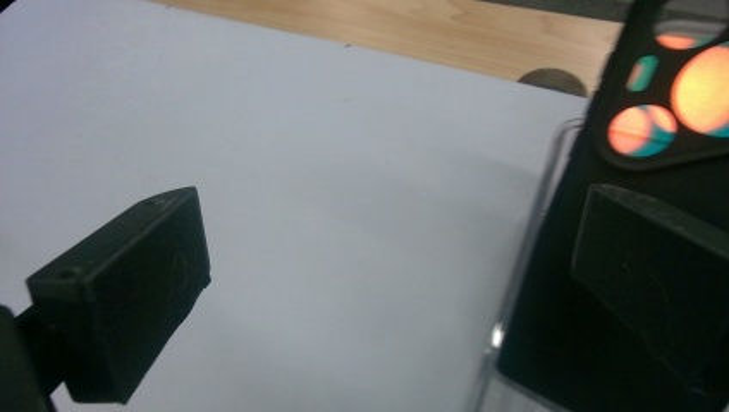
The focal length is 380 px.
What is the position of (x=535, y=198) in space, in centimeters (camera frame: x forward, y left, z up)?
(21.0, -9.7, 0.4)

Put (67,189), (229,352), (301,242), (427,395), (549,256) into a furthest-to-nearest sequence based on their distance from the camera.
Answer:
(67,189) > (301,242) > (229,352) > (427,395) > (549,256)

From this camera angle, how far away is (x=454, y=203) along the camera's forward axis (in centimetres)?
21.7

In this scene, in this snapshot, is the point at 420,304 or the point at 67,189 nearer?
the point at 420,304

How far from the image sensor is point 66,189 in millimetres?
274

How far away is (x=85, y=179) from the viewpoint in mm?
275

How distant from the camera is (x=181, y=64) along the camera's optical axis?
31.7 centimetres

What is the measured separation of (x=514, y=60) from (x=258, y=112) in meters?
0.198

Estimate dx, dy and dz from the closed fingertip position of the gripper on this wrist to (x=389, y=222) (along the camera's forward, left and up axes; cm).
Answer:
(10.7, -0.6, -0.3)

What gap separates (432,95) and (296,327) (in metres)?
0.174

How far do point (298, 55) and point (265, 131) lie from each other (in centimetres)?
7.6

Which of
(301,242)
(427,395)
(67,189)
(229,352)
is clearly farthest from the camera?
(67,189)

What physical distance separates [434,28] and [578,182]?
231 mm

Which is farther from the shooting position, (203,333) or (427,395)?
(203,333)

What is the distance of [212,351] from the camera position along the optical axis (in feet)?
0.662

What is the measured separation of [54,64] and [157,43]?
105mm

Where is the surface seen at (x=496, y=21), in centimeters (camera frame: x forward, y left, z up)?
(30.7, -10.9, 15.2)

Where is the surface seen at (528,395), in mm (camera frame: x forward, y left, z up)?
(166, -74, -85)

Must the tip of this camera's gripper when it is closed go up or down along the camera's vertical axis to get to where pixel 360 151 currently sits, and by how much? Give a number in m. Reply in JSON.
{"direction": "up", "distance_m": 0.042}

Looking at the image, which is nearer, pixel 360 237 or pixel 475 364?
pixel 475 364

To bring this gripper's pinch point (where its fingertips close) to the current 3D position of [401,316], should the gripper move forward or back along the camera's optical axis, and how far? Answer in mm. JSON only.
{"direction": "forward", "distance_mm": 81}

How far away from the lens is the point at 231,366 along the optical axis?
196 millimetres

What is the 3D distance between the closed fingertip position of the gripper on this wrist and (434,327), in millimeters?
97

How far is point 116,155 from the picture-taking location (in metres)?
0.281

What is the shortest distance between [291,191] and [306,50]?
130mm

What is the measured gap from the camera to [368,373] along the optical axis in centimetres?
18.4

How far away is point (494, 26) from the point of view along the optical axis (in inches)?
11.99
